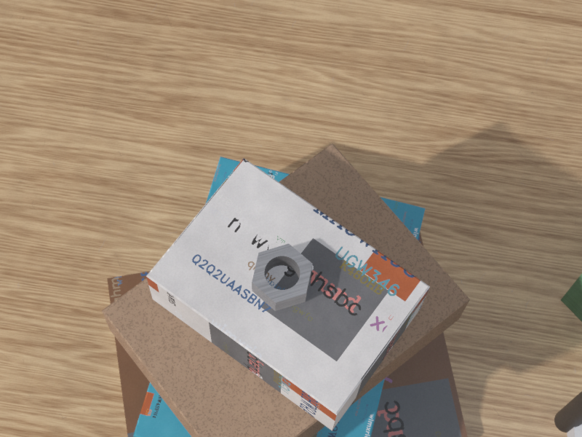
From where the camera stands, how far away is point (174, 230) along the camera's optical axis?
2.374 feet

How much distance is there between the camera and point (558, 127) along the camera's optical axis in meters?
0.76

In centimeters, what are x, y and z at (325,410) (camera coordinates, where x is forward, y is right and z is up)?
(54.9, 1.6, -8.8)

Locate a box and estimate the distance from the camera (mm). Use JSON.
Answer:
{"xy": [301, 336], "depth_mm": 555}

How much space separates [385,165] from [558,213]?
4.33 inches

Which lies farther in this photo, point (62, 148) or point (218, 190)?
point (62, 148)

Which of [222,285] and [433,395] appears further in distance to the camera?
[433,395]

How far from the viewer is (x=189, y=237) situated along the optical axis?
22.47 inches

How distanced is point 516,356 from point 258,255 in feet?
0.71

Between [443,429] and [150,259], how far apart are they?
0.20m

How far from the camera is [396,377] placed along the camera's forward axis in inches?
26.91

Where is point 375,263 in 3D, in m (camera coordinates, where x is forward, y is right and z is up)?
(0.568, 0.040, -0.021)

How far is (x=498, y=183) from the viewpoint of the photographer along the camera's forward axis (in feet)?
2.43

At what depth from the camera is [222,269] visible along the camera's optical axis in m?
0.56

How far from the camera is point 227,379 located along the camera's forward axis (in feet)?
1.92

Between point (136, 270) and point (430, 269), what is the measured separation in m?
0.20

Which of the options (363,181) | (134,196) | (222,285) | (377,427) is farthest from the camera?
(134,196)

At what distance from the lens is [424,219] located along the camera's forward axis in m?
0.73
